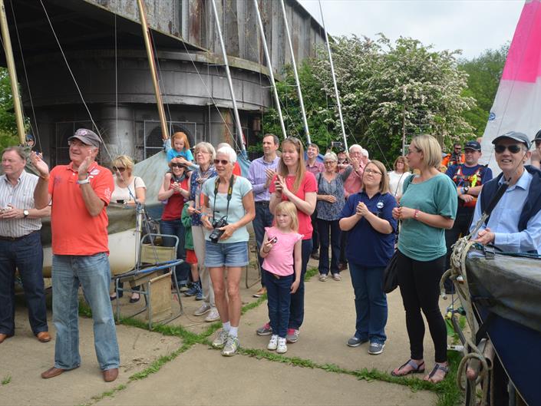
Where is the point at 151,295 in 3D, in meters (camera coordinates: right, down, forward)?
(-1.29, 1.00, 5.12)

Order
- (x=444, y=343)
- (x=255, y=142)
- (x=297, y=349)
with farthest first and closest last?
1. (x=255, y=142)
2. (x=297, y=349)
3. (x=444, y=343)

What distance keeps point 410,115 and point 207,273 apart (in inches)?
460

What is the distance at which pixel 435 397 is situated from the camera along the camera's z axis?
361 cm

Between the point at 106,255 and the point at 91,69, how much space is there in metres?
11.0

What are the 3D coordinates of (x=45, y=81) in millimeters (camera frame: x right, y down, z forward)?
(-6756, -3644, 14056)

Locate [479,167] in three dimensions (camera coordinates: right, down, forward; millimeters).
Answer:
(2761, -467, 6355)

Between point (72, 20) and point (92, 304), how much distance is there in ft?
31.1

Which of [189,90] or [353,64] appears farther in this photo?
[353,64]

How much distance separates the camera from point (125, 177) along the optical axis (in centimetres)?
611

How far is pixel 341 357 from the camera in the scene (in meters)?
4.38

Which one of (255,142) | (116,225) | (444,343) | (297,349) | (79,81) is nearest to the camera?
(444,343)

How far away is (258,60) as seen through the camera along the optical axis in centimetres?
1601

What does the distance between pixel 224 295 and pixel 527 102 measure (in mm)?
3229

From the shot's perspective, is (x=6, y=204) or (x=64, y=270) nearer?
(x=64, y=270)

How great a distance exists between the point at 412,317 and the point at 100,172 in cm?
284

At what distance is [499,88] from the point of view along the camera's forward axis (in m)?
4.45

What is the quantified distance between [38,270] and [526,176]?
14.9ft

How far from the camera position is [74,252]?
3823mm

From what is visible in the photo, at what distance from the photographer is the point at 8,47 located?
5.90m

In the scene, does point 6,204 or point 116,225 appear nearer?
point 6,204

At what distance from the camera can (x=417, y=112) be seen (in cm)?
1566

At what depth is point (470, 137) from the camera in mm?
18160
